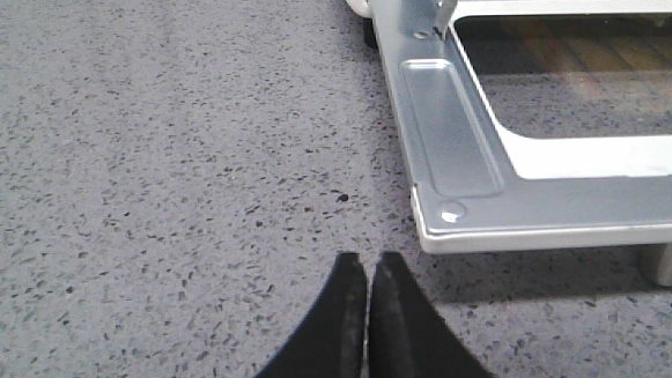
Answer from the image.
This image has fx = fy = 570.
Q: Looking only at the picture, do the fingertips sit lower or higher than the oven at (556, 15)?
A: lower
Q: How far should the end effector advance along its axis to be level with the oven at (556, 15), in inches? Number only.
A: 6.1
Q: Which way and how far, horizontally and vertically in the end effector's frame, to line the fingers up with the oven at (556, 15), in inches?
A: 3.3 to the right, 1.2 up
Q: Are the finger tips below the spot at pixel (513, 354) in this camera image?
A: no
